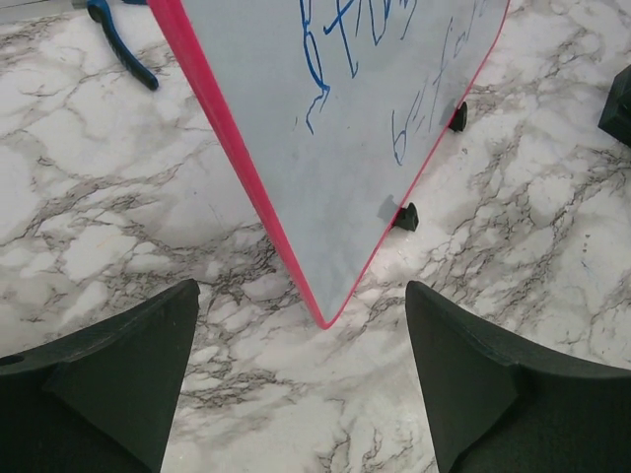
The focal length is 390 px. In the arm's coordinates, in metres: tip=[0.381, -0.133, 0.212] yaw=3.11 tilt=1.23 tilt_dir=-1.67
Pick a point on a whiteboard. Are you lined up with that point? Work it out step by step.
Whiteboard: at (329, 98)
Going straight down, the gripper lands at: (268, 340)
Error right in the picture ≈ 0.008 m
Error up in the picture ≈ 0.080 m
Picture right, in the arm's axes = (cos(yaw), sin(yaw)) = (cos(3.11), sin(3.11)) = (-1.000, 0.032)
Picture up, in the arm's axes = (-sin(yaw), cos(yaw)) = (-0.032, -1.000)
Move = error right · picture right + error up · picture up = 0.008 · (-1.000, 0.032) + 0.080 · (-0.032, -1.000) = (-0.011, -0.080) m
New position = tip + move = (0.381, -0.133) + (-0.011, -0.080) = (0.370, -0.213) m
Distance to move = √((-0.011)² + (-0.080)²) = 0.081 m
Lined up (within 0.02 m)? 0.081 ≥ 0.02, so no
